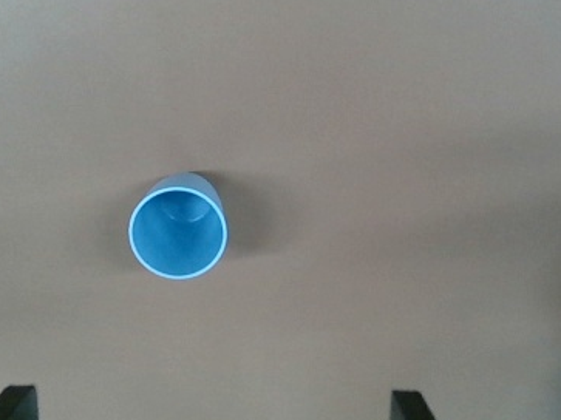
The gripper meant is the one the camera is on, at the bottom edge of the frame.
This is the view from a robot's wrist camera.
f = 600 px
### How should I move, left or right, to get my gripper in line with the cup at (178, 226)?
From what I can see, left.

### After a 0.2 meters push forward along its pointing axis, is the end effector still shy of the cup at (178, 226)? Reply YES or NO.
YES

